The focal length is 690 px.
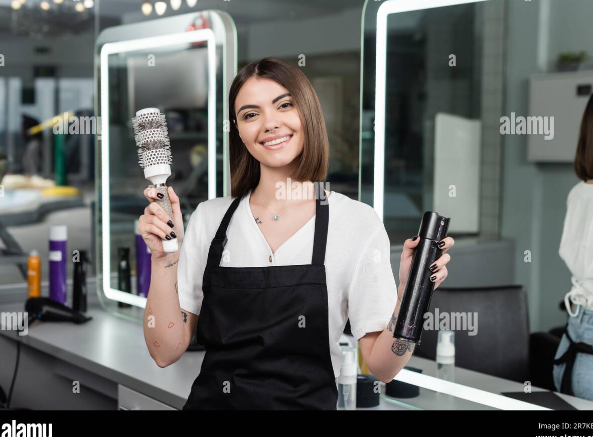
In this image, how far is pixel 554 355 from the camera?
2.56m

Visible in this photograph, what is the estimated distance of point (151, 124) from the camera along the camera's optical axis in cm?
107

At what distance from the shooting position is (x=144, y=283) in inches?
91.1

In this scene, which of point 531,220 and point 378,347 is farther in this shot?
point 531,220

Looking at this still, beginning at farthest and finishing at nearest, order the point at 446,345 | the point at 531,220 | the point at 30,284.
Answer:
the point at 531,220 > the point at 30,284 > the point at 446,345

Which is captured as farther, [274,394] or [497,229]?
[497,229]

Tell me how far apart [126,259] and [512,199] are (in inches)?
102

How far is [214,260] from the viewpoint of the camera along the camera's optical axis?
44.5 inches

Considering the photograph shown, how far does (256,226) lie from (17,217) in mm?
3564

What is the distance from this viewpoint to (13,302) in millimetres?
2458

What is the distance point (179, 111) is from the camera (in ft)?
10.3

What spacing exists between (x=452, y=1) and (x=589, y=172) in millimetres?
871

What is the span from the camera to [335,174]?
14.3ft

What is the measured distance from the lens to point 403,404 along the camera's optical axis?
62.7 inches

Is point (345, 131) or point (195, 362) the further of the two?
point (345, 131)

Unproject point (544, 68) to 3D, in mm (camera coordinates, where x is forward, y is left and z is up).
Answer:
(4022, -1445, 875)

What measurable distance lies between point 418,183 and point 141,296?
231 cm

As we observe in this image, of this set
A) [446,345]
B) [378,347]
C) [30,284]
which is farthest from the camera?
[30,284]

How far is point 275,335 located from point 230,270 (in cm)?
13

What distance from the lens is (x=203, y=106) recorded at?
308 centimetres

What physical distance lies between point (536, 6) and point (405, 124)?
100 cm

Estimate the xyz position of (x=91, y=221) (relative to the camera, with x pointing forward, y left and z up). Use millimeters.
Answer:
(4163, 1230, -19)

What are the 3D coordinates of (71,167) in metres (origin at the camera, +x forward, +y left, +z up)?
(4.56, 1.47, 0.34)
